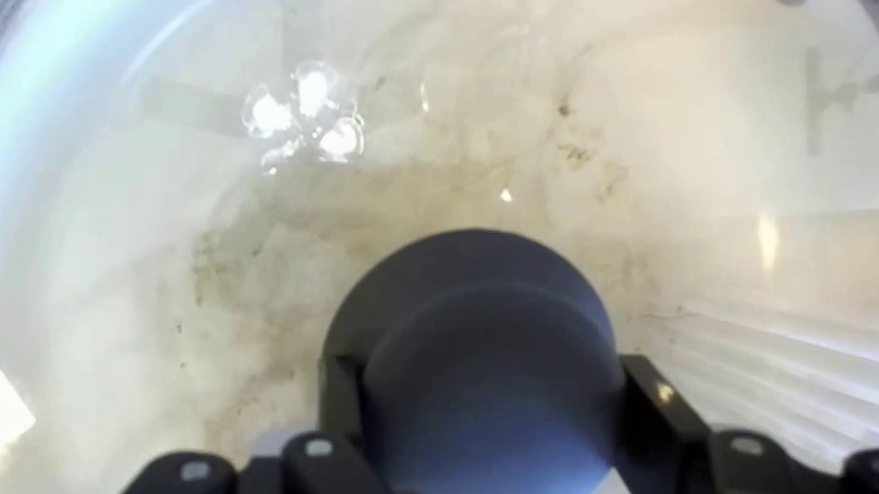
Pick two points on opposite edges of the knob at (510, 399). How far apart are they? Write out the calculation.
Real size: about 6.5 cm
Endpoints: (362, 278), (604, 476)
Size in pixels = sqrt((604 - 362)^2 + (476 - 278)^2) = 313 px
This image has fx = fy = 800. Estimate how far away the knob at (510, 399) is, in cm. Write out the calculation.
Depth = focal length * real size / size in pixels = 800 * 6.5 / 313 = 16.6 cm
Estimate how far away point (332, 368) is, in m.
0.156
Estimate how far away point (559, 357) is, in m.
0.155
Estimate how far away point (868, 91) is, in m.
0.208
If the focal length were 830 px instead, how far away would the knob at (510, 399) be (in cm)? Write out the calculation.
Depth = focal length * real size / size in pixels = 830 * 6.5 / 313 = 17.2 cm
